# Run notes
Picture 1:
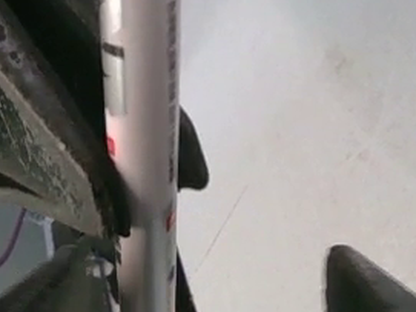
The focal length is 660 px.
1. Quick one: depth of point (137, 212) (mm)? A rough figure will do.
100mm
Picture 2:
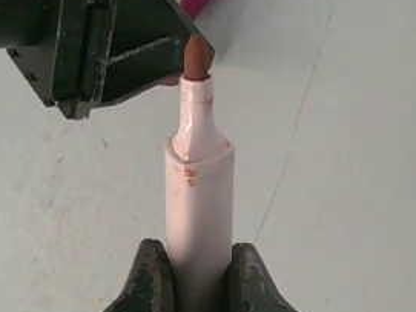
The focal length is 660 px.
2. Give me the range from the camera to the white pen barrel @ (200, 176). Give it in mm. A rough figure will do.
111mm
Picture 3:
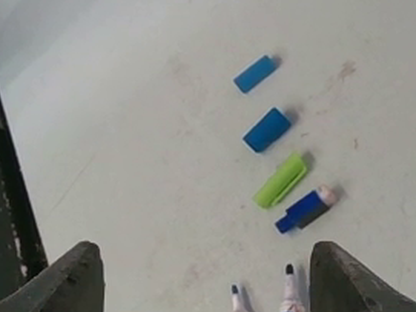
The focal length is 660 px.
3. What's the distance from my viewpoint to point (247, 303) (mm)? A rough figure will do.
410mm
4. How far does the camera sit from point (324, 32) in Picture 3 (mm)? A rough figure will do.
466mm
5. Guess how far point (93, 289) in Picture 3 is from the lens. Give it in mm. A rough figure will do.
133mm
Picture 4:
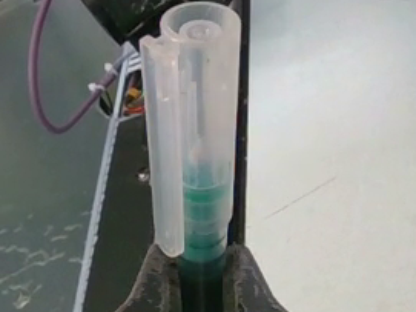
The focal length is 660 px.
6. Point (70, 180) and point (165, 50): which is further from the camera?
Point (70, 180)
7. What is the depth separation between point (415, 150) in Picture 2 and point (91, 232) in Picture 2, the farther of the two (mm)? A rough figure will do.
99mm
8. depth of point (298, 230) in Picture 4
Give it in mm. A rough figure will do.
464mm
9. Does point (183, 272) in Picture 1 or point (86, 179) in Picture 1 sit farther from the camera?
Point (183, 272) in Picture 1
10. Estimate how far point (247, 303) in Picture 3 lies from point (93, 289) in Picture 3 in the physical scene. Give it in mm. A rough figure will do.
288mm
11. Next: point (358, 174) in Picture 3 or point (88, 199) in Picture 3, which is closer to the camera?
Point (358, 174) in Picture 3
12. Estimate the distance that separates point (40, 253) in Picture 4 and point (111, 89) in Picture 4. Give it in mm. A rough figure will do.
188mm
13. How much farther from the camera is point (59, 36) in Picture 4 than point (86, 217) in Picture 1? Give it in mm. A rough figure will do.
711mm
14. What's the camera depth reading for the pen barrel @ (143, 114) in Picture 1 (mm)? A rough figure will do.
89mm
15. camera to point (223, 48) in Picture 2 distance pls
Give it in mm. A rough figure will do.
353mm
